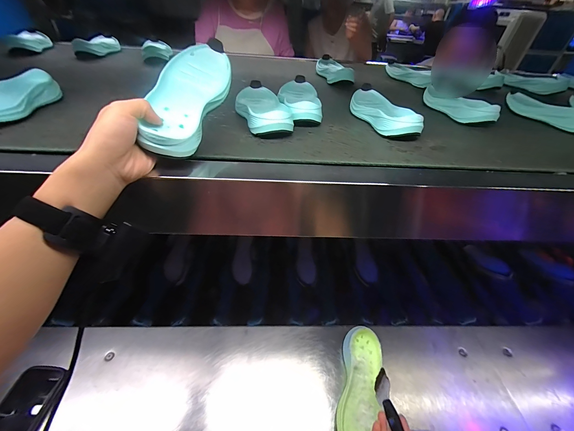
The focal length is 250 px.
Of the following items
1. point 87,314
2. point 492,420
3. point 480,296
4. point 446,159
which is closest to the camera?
point 446,159

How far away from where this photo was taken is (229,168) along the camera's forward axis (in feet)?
1.344

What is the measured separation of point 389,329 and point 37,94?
0.825 metres

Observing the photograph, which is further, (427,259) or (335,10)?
(335,10)

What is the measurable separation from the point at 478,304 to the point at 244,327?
0.680m

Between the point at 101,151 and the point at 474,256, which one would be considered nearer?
the point at 101,151

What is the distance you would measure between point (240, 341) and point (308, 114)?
501 millimetres

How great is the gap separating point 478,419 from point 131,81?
103.7 cm

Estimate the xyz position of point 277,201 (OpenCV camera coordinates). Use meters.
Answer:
(-0.027, -0.042, 0.737)

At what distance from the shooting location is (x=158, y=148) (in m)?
0.268

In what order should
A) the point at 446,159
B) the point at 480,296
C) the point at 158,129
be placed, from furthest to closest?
1. the point at 480,296
2. the point at 446,159
3. the point at 158,129

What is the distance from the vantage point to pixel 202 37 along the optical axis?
1.057m

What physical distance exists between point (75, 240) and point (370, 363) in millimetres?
552

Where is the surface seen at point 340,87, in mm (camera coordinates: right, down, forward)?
(138, -329, 633)

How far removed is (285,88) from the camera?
51.9 centimetres

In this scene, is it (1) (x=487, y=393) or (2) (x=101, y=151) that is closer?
(2) (x=101, y=151)

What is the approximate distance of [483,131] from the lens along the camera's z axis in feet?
1.564

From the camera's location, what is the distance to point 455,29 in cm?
101.6

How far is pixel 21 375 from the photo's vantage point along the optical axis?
1.585 feet

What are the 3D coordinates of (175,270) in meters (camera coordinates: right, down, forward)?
(-0.326, 0.160, 0.723)

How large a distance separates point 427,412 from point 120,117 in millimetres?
694

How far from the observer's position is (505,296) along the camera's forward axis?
2.436ft

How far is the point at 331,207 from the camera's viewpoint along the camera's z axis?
67.1 centimetres
